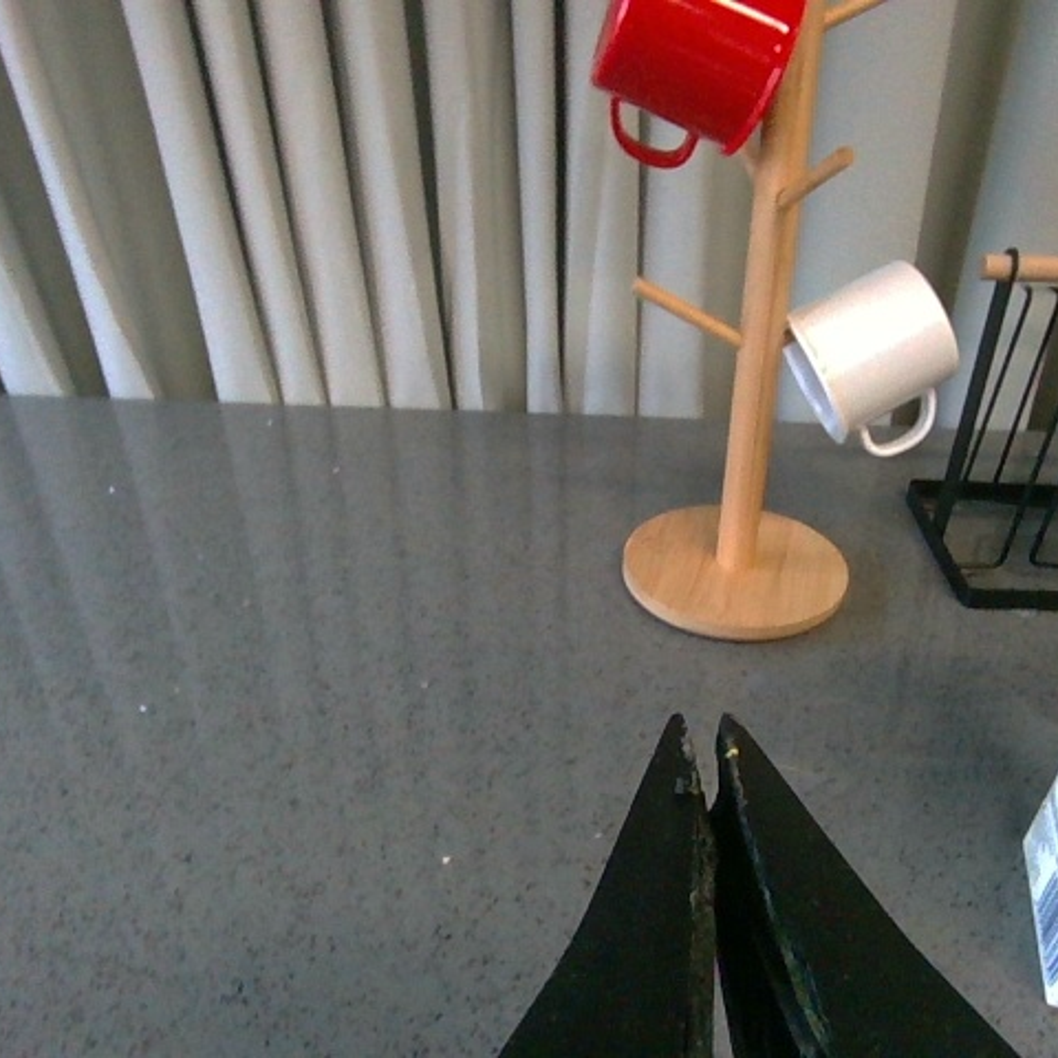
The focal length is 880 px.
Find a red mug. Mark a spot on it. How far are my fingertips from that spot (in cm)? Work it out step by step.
Where the fingertips would meet: at (683, 727), depth ≈ 10.2 cm
Red mug: at (695, 60), depth ≈ 34.3 cm
Ahead = object depth - fingertip depth = 34.3 - 10.2 = 24.1 cm
Right of the fingertips ≈ 2.6 cm
Down from the fingertips ≈ -21.0 cm
Straight-line distance = √(ahead² + right² + down²) = √(24.1² + 2.6² + (-21.0)²) = 32.1 cm
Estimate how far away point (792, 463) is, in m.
0.65
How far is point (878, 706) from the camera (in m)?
0.42
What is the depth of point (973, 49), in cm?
57.2
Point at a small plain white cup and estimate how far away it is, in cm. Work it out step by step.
Position in the image: (871, 353)
Edge pixels: (809, 402), (951, 327)
Span in the image = √((951 - 809)² + (402 - 327)²) = 161 px
Actual span ≈ 8.0 cm
Depth = focal length × actual span / span in the image = 880 × 8.0 / 161 = 43.7 cm
